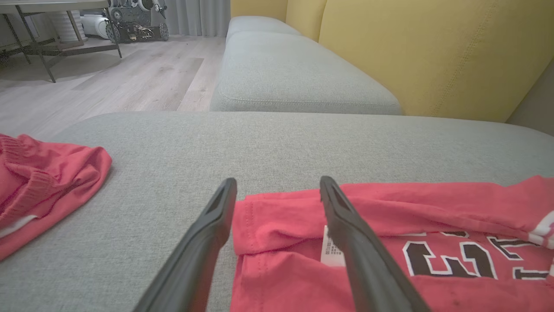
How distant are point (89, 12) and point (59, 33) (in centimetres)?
41.3

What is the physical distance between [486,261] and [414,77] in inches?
24.21

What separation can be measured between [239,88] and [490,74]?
63.4 centimetres

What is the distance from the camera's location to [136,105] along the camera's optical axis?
3.836 feet

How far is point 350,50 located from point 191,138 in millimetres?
969

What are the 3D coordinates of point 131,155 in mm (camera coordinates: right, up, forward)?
(-181, 13, 259)

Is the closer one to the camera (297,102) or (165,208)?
(165,208)

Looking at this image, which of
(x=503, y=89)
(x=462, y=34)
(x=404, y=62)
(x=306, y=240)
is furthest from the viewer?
(x=404, y=62)

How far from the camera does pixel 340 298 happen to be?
142 millimetres

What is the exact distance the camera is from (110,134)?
0.979ft

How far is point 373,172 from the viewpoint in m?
0.256

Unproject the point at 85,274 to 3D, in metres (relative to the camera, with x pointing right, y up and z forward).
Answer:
(-0.143, -0.081, 0.150)

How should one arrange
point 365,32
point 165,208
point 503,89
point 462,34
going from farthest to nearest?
point 365,32 > point 503,89 > point 462,34 > point 165,208

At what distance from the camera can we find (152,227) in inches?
7.15

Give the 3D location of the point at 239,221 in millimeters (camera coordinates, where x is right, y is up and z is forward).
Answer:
(-29, -43, 163)

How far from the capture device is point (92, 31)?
243.3 cm

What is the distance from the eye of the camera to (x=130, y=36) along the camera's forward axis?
2407mm

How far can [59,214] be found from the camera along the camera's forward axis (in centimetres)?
17.9

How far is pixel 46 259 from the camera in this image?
0.155 m

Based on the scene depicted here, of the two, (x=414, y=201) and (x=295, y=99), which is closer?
(x=414, y=201)

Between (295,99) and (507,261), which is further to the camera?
(295,99)

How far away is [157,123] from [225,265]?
27.2 centimetres

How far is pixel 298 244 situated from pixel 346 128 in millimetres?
245
